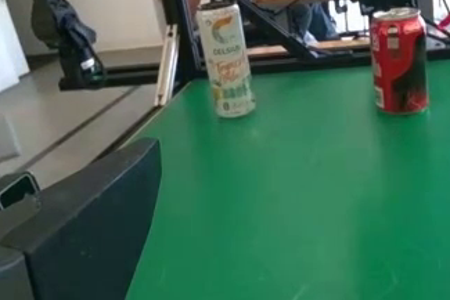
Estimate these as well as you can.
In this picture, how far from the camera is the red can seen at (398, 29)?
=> 0.520 metres.
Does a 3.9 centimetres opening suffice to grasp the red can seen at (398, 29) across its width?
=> No.
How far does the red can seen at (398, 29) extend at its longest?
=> 0.128 metres.
